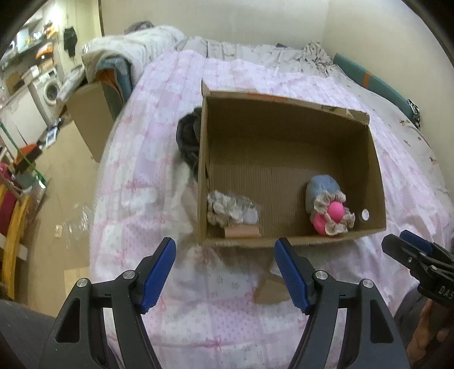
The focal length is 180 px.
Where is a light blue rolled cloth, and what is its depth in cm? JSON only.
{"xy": [322, 185], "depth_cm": 26.4}
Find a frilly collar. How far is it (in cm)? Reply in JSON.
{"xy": [322, 204], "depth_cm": 21.6}
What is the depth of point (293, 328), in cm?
17.6
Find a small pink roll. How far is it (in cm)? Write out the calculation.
Position in the image: (243, 232)
Endpoints: (224, 231), (259, 230)
Apparent size = √((259 − 224)² + (231 − 230)²) = 35 px
Actual size ≈ 5.1 cm
Depth = focal length × actual size / apparent size = 180 × 5.1 / 35 = 26.2 cm
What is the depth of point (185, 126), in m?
0.32
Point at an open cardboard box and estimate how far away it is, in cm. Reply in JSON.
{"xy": [374, 170], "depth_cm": 21.1}
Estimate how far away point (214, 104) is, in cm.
21.6
